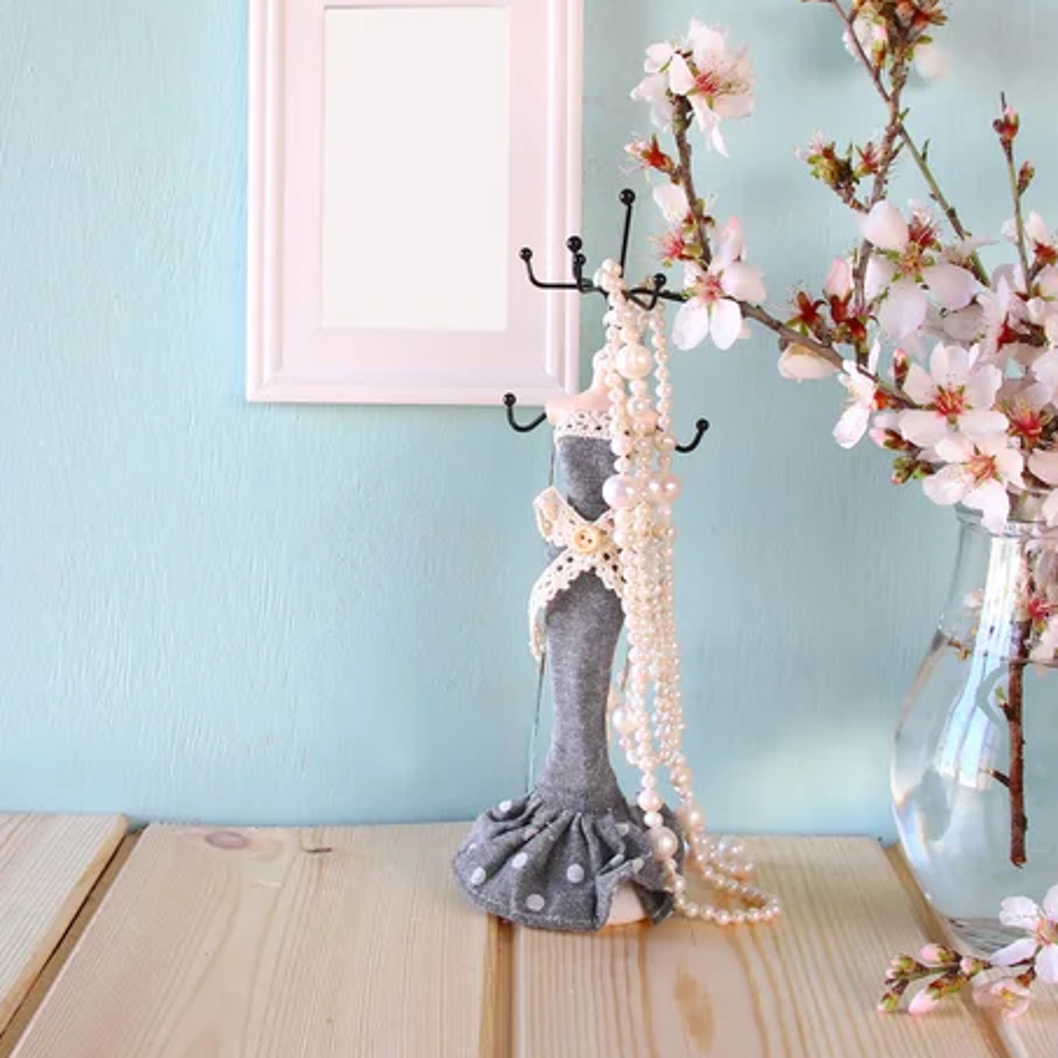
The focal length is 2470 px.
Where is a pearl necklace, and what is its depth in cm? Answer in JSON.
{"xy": [657, 613], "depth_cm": 110.3}
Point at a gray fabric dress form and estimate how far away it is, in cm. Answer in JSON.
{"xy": [575, 781], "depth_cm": 111.6}
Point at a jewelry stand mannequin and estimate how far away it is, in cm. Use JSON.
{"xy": [580, 634], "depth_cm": 111.3}
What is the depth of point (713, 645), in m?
1.231
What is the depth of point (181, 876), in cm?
114.0
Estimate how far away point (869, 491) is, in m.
1.224
